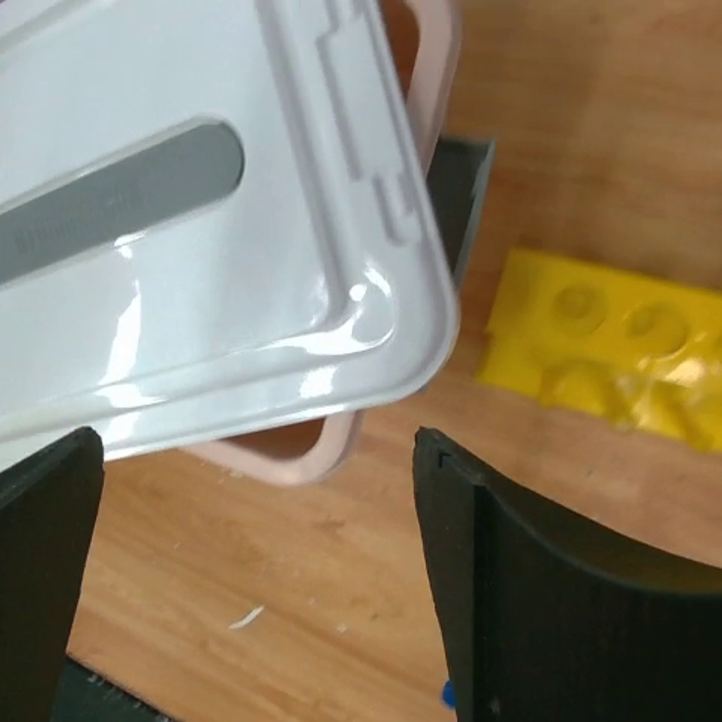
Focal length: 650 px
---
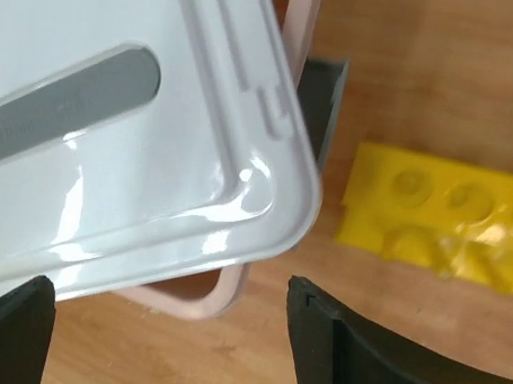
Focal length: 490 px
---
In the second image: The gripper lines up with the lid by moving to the left.
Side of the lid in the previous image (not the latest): left.
